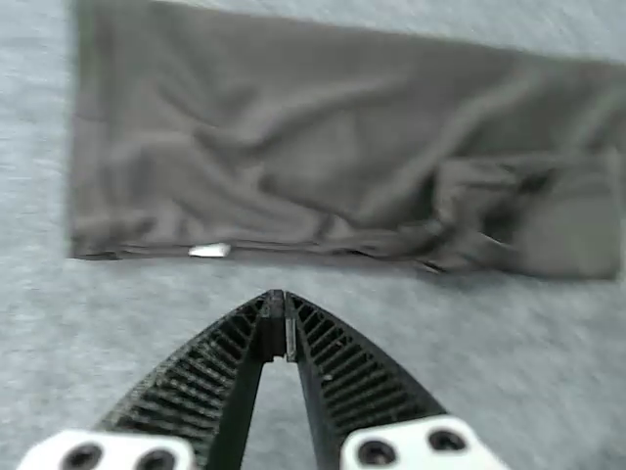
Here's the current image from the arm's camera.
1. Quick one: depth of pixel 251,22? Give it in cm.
27.2 centimeters
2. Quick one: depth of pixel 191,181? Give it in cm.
26.5 centimeters
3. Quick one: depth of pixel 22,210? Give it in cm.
25.7 centimeters
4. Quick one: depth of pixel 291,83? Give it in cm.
27.3 centimeters
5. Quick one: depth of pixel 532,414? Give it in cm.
28.1 centimeters
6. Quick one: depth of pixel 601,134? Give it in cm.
28.9 centimeters
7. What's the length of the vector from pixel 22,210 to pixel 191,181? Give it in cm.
9.7 centimeters
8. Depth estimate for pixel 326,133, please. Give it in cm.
27.3 centimeters
